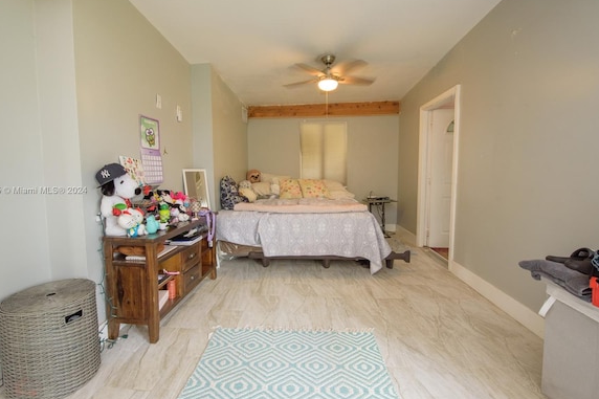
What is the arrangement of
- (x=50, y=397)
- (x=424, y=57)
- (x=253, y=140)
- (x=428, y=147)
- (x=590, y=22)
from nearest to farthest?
(x=50, y=397), (x=590, y=22), (x=424, y=57), (x=428, y=147), (x=253, y=140)

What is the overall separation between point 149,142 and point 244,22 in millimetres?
1329

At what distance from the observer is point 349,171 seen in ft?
16.4

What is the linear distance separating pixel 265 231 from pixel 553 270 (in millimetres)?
2210

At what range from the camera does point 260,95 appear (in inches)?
164

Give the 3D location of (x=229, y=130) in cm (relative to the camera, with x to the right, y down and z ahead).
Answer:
(-109, -107, 372)

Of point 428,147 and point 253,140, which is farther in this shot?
point 253,140

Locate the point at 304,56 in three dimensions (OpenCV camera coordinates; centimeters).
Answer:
(4, -161, 272)

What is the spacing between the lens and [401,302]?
7.26ft

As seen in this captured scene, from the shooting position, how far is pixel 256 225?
9.20 ft

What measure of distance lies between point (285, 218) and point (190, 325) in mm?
1378

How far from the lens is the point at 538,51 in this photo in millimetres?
1684

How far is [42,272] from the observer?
1.43m

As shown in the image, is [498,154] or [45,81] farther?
[498,154]

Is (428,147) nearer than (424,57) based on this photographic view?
No

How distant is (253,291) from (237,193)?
1.38 m

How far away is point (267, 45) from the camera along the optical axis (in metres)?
2.47

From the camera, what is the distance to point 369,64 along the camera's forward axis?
9.87ft

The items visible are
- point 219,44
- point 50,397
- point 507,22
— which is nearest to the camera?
point 50,397

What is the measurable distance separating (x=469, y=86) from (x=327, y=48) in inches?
56.6

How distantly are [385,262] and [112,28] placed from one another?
3279 millimetres

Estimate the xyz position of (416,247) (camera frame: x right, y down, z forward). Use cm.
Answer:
(170, 70, 376)

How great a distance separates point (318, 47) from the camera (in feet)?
8.31
